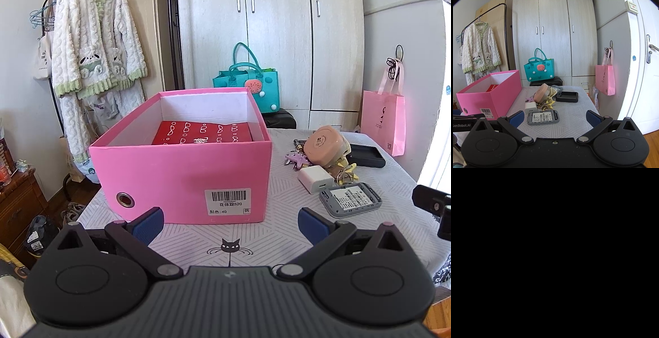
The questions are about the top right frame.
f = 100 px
What's the end-to-end length of the black tray seen at (567, 97)? Tell me briefly.
Answer: I'd put the black tray seen at (567, 97) at 0.095 m.
Estimate how far from the lens the white charger seen at (531, 108) is. Tell me briefly.
Answer: I'd say 0.323 m.
